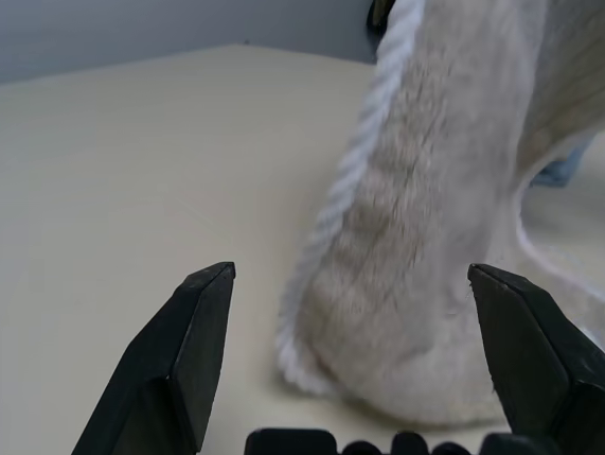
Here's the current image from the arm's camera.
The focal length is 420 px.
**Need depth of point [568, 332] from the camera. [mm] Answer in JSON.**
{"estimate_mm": 82}

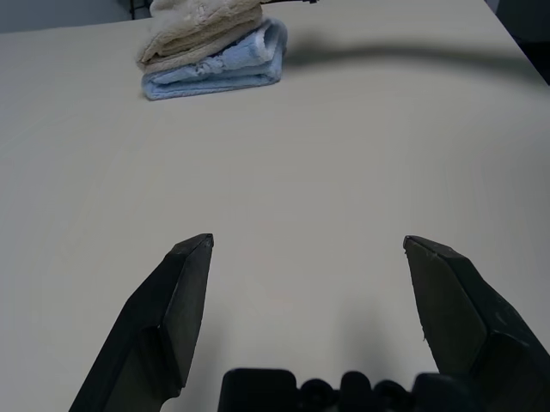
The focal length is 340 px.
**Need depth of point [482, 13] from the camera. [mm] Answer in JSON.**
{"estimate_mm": 462}

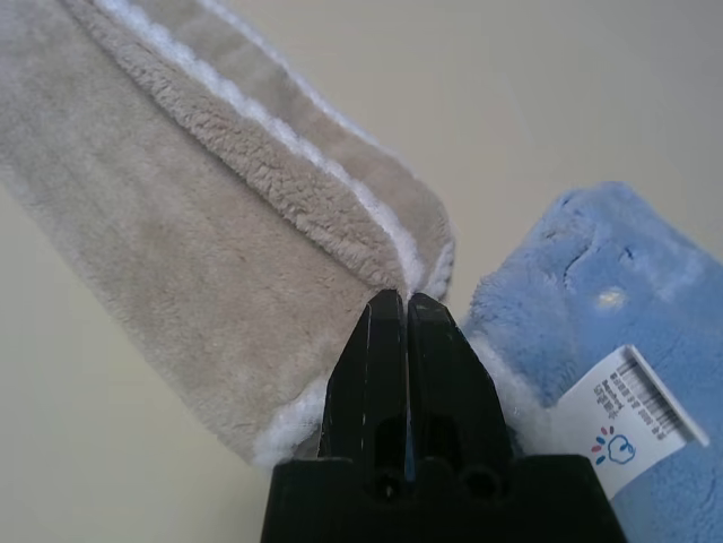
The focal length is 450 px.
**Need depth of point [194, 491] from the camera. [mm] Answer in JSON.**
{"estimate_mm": 133}

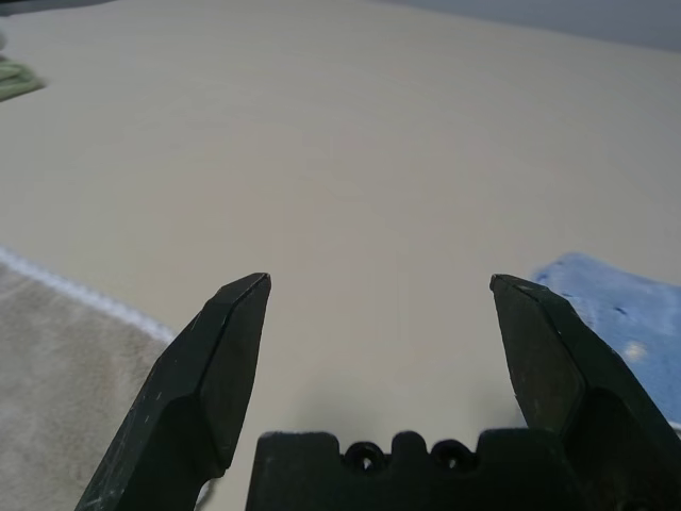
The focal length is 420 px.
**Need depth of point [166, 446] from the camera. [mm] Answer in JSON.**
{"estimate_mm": 71}

